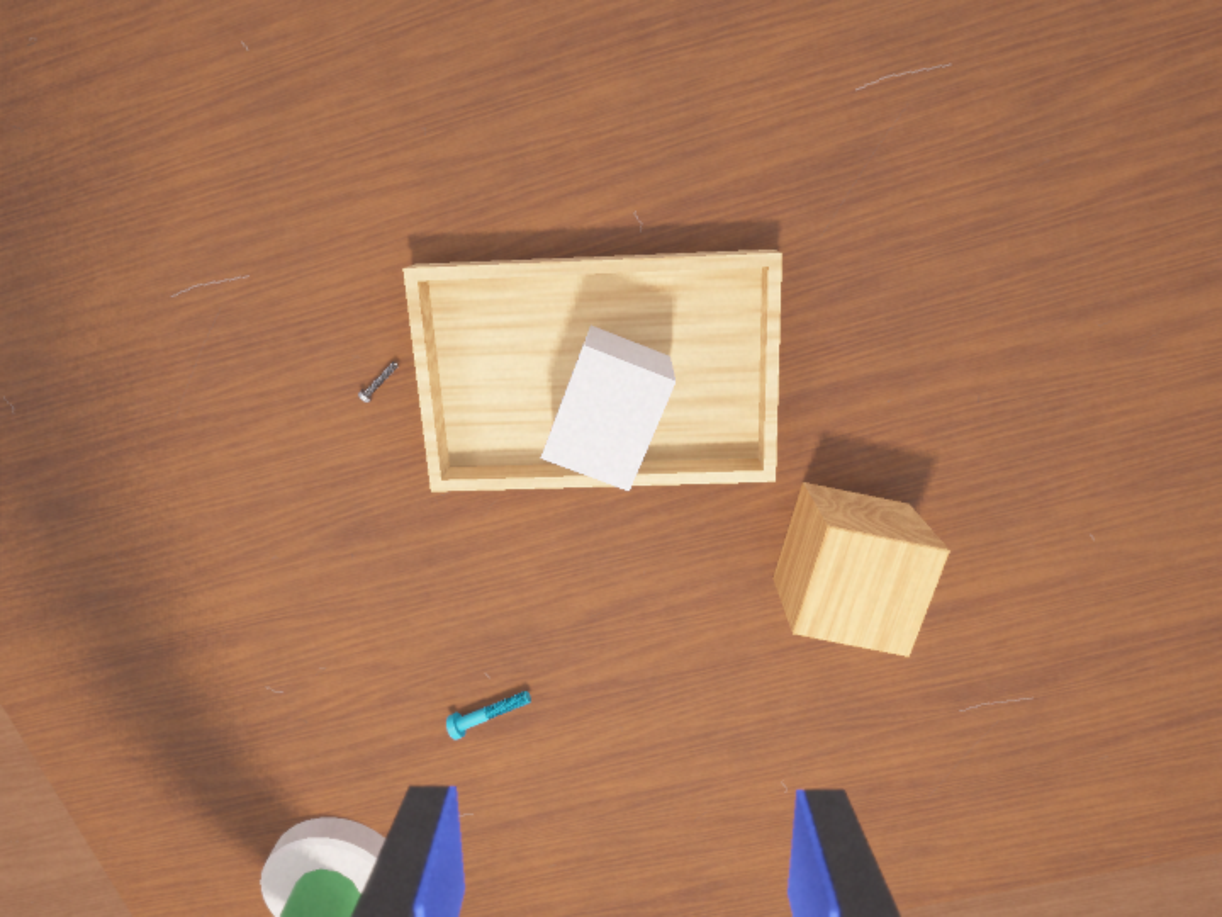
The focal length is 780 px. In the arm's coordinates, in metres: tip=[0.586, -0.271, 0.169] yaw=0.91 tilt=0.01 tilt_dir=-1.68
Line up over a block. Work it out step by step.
Block: at (610, 408)
Spot straight below the gripper: (631, 432)
Gap right in the image ≈ -0.010 m
Gap up in the image ≈ 0.011 m
Image right, in the arm's axes = (cos(yaw), sin(yaw)) = (cos(0.91), sin(0.91)) = (0.614, 0.790)
Image up, in the arm's axes = (-sin(yaw), cos(yaw)) = (-0.790, 0.614)
Move = gap right * image right + gap up * image up = -0.010 * (0.614, 0.790) + 0.011 * (-0.790, 0.614) = (-0.015, -0.001) m
Target = tip + move = (0.586, -0.271) + (-0.015, -0.001) = (0.571, -0.272) m
Distance to move = sqrt((-0.015)^2 + (-0.001)^2) = 0.015 m
Already lined up (within 0.02 m)? 0.015 < 0.02, so yes
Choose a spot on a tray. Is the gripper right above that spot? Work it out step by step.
Tray: at (533, 343)
Spot straight below the gripper: (631, 432)
Gap right in the image ≈ -0.052 m
Gap up in the image ≈ 0.031 m
Image right, in the arm's axes = (cos(yaw), sin(yaw)) = (cos(0.91), sin(0.91)) = (0.614, 0.790)
Image up, in the arm's axes = (-sin(yaw), cos(yaw)) = (-0.790, 0.614)
Move = gap right * image right + gap up * image up = -0.052 * (0.614, 0.790) + 0.031 * (-0.790, 0.614) = (-0.056, -0.022) m
Target = tip + move = (0.586, -0.271) + (-0.056, -0.022) = (0.530, -0.293) m
Distance to move = sqrt((-0.056)^2 + (-0.022)^2) = 0.060 m
Lined up (within 0.02 m)? 0.060 >= 0.02, so no
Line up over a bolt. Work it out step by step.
Bolt: at (377, 382)
Spot straight below the gripper: (631, 432)
Gap right in the image ≈ -0.134 m
Gap up in the image ≈ 0.010 m
Image right, in the arm's axes = (cos(yaw), sin(yaw)) = (cos(0.91), sin(0.91)) = (0.614, 0.790)
Image up, in the arm's axes = (-sin(yaw), cos(yaw)) = (-0.790, 0.614)
Move = gap right * image right + gap up * image up = -0.134 * (0.614, 0.790) + 0.010 * (-0.790, 0.614) = (-0.090, -0.100) m
Target = tip + move = (0.586, -0.271) + (-0.090, -0.100) = (0.496, -0.371) m
Distance to move = sqrt((-0.090)^2 + (-0.100)^2) = 0.135 m
Already lined up (within 0.02 m)? 0.135 >= 0.02, so no
